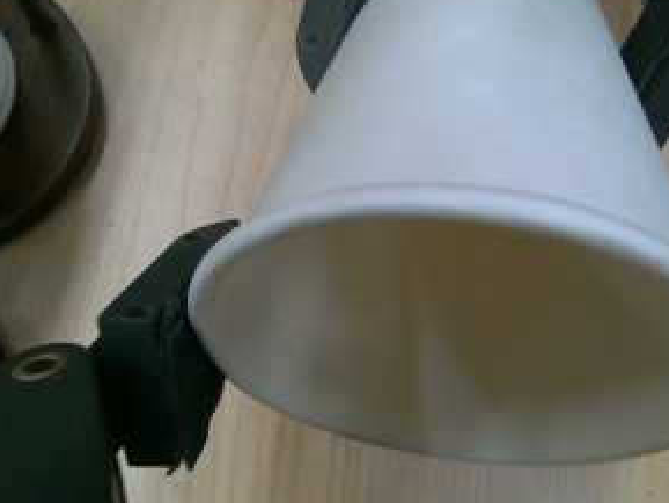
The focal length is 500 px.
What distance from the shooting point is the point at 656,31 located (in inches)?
3.60

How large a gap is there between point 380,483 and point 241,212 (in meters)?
0.101

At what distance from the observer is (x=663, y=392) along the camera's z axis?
6.8cm

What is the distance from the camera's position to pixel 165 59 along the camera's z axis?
0.187 metres

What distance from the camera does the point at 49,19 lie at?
16.9cm

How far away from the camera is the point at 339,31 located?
101mm

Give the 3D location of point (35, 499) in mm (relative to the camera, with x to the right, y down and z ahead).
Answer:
(-28, 23, 49)

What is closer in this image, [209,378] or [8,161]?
[209,378]

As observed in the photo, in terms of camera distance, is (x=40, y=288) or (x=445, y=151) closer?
(x=445, y=151)

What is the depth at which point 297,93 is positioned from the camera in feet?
0.621

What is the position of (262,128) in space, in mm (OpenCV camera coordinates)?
(-26, -45, 185)

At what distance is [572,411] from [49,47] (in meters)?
0.188

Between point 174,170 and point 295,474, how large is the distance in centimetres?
10.9

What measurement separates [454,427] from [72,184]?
14.6 centimetres

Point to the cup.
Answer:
[473, 256]

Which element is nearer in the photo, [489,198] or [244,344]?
[489,198]

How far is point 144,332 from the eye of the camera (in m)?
0.067

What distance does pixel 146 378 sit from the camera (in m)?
0.069
